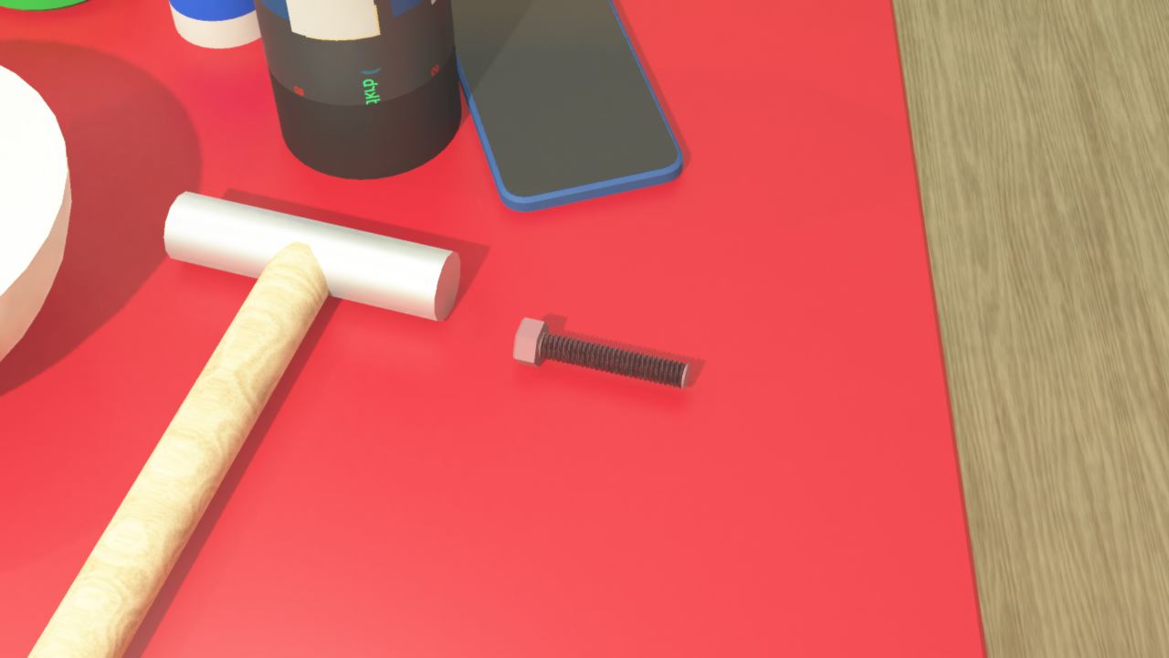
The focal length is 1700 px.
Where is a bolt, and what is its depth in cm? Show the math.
Pixel: (594, 355)
Endpoints: (515, 338), (687, 377)
Span in pixels = √((687 − 515)² + (377 − 338)²) = 176 px
Actual span ≈ 6.3 cm
Depth = focal length × actual span ÷ span in pixels = 1700 × 6.3 ÷ 176 = 60.9 cm
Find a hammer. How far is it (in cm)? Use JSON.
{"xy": [232, 391], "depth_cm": 58.6}
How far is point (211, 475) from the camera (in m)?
0.57
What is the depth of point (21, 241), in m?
0.64
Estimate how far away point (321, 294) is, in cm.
62.7
